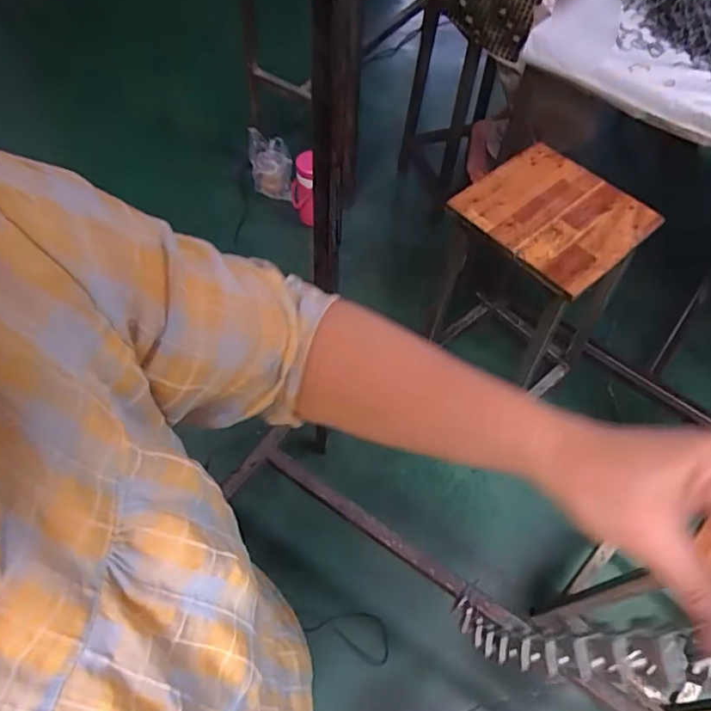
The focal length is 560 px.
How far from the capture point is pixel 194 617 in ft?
0.834

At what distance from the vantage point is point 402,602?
3.961ft

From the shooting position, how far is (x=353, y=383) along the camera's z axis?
0.353 meters

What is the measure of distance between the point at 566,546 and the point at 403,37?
2.256 m

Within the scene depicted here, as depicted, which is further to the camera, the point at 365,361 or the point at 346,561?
the point at 346,561

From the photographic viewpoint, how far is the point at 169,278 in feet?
0.852

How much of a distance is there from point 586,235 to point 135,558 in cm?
98.7

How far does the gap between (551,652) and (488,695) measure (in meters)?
0.881

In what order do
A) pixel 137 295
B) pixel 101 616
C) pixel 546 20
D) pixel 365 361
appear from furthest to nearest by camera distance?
pixel 546 20 > pixel 365 361 > pixel 137 295 > pixel 101 616

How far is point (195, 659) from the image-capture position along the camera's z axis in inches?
9.93

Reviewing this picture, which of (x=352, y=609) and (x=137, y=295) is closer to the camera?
(x=137, y=295)

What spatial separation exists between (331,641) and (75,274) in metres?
1.179

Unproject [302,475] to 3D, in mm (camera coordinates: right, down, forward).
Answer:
(-99, 227, 1033)

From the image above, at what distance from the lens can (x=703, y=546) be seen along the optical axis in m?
0.224

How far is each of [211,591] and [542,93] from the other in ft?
4.936

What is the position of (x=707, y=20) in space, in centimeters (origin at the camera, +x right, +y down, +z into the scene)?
(66.5, -62.9, 106.3)

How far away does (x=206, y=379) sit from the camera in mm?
289

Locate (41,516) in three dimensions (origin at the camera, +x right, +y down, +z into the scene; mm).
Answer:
(-115, 59, 204)

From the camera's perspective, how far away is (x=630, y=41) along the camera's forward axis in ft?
3.724

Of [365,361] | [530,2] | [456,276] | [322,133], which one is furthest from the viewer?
[456,276]

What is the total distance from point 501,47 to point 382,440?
131.8 cm

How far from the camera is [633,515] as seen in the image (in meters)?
0.241

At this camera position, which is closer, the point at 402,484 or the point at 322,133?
the point at 322,133
